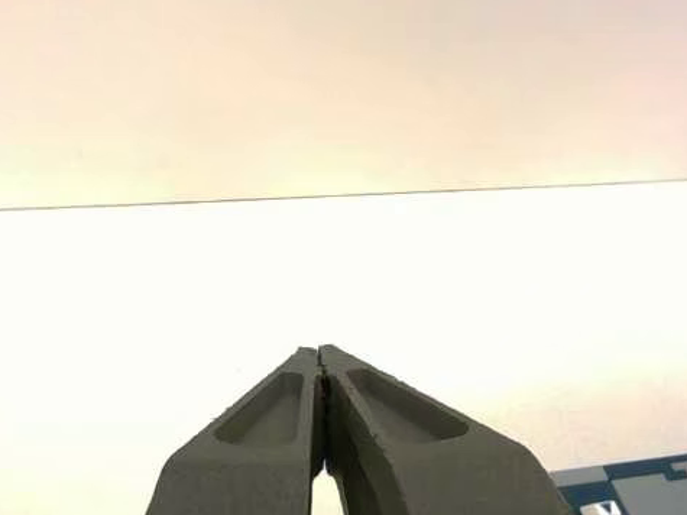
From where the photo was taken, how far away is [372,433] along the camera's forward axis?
0.093 metres

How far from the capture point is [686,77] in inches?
25.83

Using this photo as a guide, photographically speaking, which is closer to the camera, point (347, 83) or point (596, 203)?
point (347, 83)

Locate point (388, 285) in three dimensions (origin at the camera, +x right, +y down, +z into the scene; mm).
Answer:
(40, 26, 592)

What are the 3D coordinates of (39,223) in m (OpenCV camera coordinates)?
(-0.305, -0.034, 0.601)

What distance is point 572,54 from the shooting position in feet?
1.987

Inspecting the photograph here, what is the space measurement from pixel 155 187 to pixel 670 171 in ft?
1.876

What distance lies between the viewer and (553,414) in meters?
0.515

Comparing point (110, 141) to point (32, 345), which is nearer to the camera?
point (32, 345)

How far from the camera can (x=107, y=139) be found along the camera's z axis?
55.8 centimetres

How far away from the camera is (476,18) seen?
558mm

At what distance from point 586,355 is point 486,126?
23.9 centimetres

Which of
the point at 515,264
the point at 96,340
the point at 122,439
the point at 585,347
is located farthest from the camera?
the point at 515,264

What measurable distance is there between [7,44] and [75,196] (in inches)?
6.32

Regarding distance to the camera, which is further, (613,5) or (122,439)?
(613,5)

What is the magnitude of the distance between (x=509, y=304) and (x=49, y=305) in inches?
16.35

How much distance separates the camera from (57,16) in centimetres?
47.4

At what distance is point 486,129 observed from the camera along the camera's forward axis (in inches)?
25.50

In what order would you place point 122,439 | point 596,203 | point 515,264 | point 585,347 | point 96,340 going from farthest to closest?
point 596,203
point 515,264
point 585,347
point 96,340
point 122,439

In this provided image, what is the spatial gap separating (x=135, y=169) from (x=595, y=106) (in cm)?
46.1

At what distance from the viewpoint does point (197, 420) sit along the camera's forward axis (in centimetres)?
47.9

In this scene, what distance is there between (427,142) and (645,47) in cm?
21.7

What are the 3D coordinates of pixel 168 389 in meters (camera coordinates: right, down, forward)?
(-0.141, 0.107, 0.492)
